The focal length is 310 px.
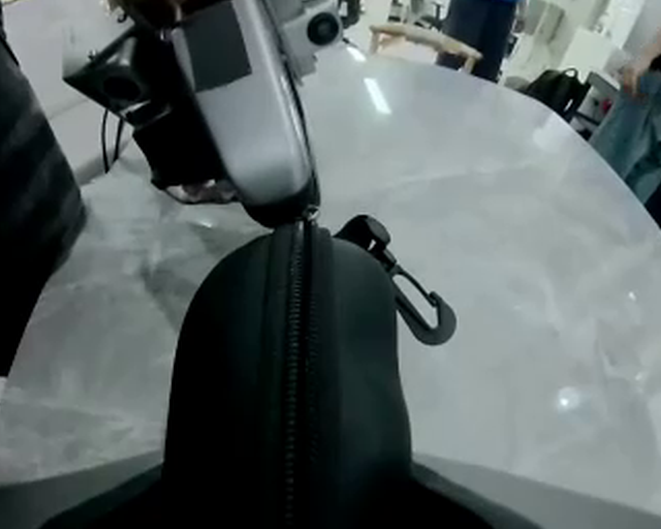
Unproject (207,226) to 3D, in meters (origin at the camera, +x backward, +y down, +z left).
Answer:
(-0.187, -0.025, 0.077)

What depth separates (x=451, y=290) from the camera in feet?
0.623

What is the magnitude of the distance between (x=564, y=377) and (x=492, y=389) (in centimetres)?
6.0

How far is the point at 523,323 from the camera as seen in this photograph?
0.604 ft

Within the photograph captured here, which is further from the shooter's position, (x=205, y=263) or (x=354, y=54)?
(x=354, y=54)

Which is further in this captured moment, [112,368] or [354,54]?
[354,54]

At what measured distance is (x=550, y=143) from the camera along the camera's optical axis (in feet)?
1.322

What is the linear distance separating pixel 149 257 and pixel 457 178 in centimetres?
25.6

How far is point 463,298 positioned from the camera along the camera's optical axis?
0.187 m

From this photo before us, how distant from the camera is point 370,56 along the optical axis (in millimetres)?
493

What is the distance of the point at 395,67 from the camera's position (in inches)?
18.55

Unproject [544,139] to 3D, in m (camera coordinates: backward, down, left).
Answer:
(-0.406, -0.185, -0.312)

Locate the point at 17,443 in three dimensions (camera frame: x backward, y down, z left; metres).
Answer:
(-0.088, 0.081, 0.146)

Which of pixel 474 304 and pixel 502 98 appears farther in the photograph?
pixel 502 98

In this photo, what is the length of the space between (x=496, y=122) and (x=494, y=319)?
336 millimetres

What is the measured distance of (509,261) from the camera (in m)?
0.217

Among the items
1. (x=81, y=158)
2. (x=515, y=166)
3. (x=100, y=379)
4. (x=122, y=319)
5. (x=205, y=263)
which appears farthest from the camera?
(x=81, y=158)

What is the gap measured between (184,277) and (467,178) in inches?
9.99

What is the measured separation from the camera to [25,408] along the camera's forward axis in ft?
0.328

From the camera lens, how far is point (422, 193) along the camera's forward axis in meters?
0.249

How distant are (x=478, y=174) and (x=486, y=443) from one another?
9.44 inches

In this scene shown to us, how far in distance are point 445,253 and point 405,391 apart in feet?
0.341

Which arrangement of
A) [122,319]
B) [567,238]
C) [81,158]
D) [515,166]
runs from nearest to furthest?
[122,319]
[567,238]
[515,166]
[81,158]
